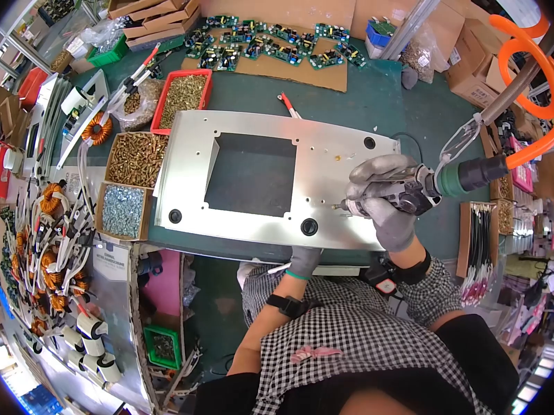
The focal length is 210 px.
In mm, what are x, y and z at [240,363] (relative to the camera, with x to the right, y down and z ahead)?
(-59, 258, 277)

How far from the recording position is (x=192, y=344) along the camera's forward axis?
1053 millimetres

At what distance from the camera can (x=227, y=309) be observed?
4.265ft

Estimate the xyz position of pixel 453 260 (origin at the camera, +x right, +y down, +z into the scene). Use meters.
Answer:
(0.615, 0.193, 0.536)

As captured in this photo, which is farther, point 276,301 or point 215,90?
point 215,90

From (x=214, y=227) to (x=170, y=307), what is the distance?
0.780 meters

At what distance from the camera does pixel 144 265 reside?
702mm

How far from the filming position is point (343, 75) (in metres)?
0.540

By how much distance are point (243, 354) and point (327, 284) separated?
259 mm

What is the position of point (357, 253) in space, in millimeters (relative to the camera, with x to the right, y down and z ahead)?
(210, 121, 522)

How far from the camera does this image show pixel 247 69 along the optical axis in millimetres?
526

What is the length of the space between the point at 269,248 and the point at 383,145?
1.123ft

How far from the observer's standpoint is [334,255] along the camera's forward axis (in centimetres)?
49.7

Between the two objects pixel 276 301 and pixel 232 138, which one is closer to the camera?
pixel 276 301

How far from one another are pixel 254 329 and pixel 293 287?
108mm

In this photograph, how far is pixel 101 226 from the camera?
0.460m

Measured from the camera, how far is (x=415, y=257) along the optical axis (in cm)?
24.7

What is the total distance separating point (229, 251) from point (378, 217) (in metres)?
0.367

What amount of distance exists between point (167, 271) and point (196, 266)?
29.3 cm

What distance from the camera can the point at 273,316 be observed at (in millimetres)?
349
